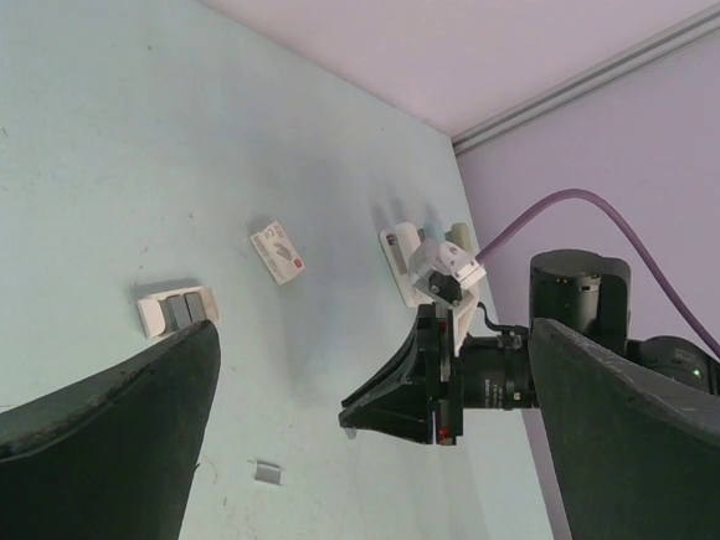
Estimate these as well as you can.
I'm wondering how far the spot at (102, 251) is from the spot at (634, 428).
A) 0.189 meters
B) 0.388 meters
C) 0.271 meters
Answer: B
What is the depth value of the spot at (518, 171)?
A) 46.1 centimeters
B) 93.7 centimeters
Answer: B
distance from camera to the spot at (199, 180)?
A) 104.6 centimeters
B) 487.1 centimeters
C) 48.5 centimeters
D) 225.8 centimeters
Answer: C
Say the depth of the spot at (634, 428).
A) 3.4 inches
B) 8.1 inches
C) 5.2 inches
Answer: A
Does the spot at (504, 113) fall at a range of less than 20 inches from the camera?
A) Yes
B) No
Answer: B
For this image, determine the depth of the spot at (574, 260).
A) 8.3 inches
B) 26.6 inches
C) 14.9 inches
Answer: C
